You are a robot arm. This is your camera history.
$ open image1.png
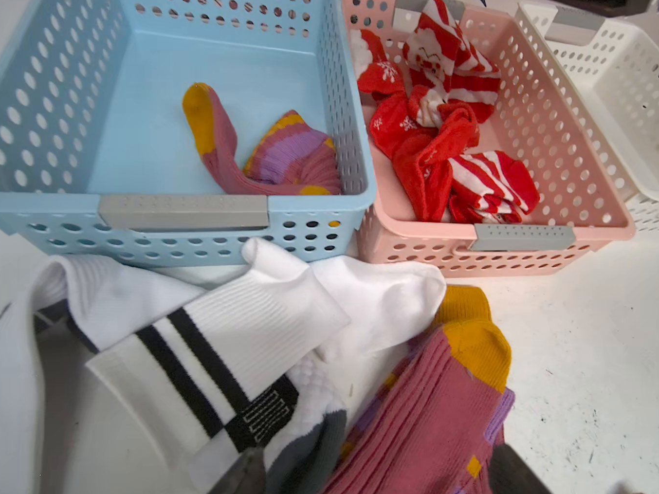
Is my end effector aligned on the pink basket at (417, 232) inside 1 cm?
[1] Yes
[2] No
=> [2]
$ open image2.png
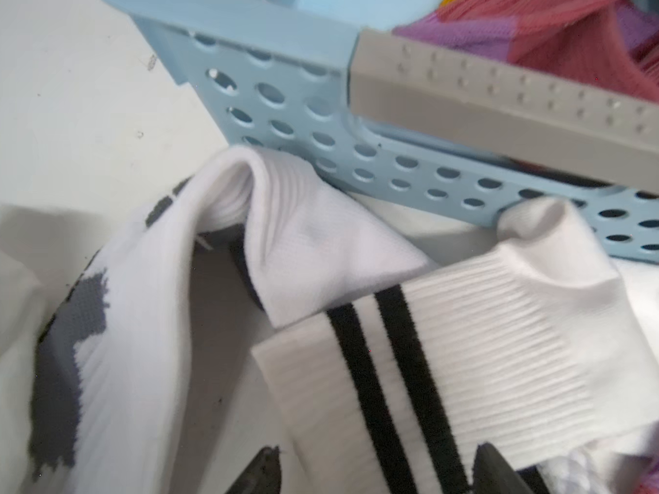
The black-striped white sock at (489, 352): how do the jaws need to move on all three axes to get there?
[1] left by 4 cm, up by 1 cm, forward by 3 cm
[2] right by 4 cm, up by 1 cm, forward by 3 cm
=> [2]
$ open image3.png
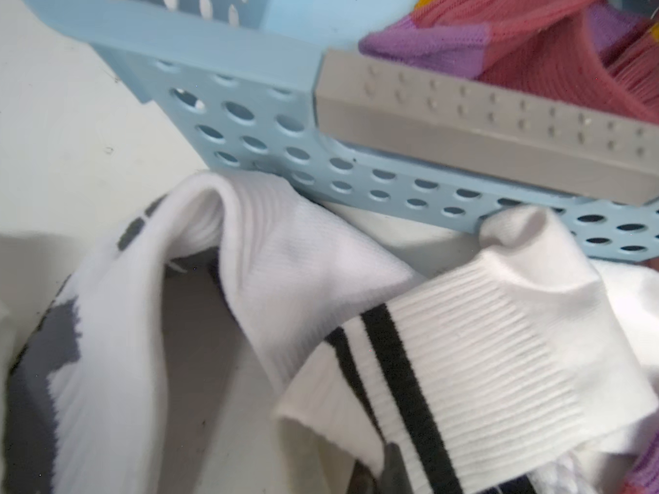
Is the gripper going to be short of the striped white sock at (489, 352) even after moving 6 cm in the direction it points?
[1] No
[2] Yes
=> [1]
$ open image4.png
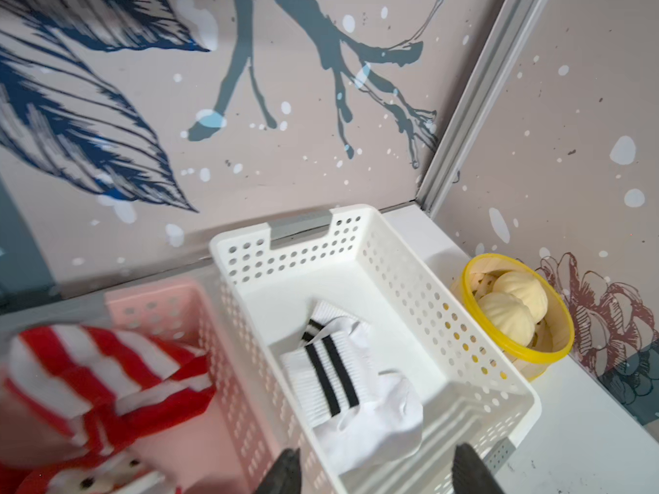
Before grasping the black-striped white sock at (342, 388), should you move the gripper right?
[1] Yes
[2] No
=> [2]
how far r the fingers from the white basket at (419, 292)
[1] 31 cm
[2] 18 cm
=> [1]
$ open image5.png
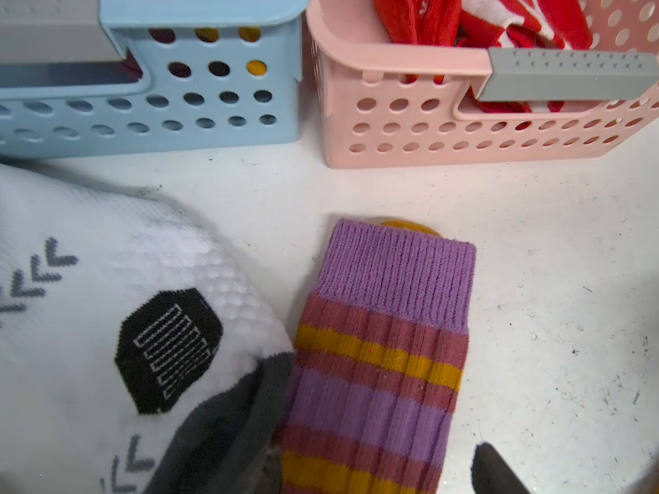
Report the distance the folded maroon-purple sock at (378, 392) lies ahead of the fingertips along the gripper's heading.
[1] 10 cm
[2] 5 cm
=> [2]
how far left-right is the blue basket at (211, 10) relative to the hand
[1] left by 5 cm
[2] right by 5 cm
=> [1]
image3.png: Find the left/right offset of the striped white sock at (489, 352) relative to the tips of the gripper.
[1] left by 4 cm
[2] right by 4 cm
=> [2]
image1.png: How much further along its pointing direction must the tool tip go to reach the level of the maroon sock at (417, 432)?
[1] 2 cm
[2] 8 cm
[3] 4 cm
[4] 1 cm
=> [2]
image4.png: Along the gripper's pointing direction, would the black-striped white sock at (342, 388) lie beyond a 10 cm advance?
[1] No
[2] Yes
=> [2]
